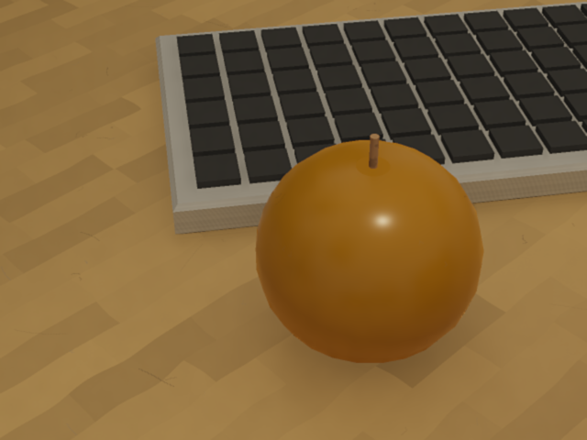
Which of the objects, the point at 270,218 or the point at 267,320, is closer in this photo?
the point at 270,218

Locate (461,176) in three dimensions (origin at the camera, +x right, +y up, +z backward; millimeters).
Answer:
(62, 16, -354)

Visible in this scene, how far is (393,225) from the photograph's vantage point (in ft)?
0.859

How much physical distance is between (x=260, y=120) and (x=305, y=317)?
0.417ft

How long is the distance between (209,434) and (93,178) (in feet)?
0.448

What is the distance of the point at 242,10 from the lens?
19.23 inches

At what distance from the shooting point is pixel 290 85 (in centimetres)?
39.8

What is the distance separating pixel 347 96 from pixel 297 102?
0.067ft

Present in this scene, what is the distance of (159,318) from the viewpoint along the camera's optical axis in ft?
1.038

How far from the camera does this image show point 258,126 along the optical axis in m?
0.374

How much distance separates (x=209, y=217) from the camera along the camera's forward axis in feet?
1.132

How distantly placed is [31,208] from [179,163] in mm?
58

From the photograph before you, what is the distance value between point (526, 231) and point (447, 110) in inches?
2.44

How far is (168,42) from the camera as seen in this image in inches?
17.07

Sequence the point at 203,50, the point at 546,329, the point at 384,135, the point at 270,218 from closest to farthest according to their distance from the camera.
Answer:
the point at 270,218
the point at 546,329
the point at 384,135
the point at 203,50

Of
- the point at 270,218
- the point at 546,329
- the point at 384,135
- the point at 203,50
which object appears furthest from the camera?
the point at 203,50

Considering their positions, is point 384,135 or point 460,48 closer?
point 384,135

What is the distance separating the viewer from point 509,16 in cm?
44.5

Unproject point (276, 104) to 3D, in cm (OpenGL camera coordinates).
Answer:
(-0.7, 4.7, -39.3)

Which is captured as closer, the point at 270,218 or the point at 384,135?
the point at 270,218

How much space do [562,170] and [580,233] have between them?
25mm

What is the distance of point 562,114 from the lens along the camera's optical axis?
380 millimetres

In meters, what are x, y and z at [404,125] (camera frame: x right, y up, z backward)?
(0.043, 0.037, -0.375)
